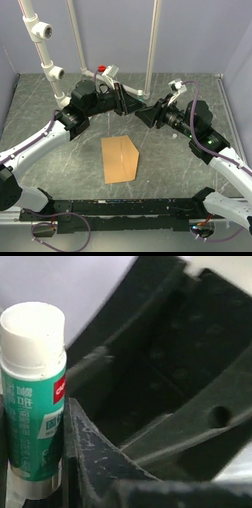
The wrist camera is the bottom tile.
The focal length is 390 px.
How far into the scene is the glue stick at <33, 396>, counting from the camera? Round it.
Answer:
11cm
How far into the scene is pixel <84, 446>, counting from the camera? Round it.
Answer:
9cm
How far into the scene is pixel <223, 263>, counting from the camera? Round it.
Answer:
18cm
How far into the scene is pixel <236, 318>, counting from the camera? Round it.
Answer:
17cm
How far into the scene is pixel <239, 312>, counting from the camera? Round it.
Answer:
17cm
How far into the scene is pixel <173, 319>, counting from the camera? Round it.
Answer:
19cm
